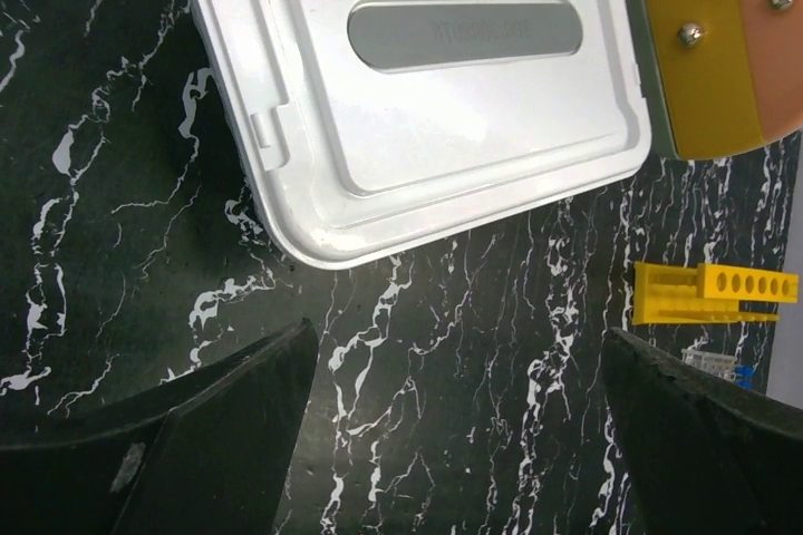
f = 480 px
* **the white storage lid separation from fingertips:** 14.8 centimetres
